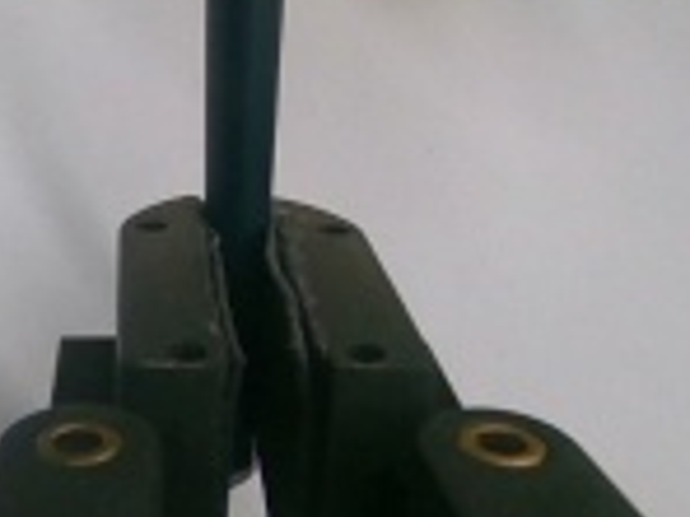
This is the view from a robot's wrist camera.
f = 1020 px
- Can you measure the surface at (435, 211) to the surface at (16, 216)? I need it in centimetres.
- ~8.9 cm
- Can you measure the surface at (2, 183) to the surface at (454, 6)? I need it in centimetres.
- ~14.3 cm
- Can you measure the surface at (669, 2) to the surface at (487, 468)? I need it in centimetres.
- ~31.7 cm
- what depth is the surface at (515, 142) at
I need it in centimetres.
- ~22.9 cm
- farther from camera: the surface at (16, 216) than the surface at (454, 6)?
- No
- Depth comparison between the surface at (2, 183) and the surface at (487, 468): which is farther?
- The surface at (2, 183)
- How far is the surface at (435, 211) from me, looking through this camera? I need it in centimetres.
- ~19.4 cm
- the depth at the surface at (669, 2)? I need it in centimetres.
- ~35.4 cm
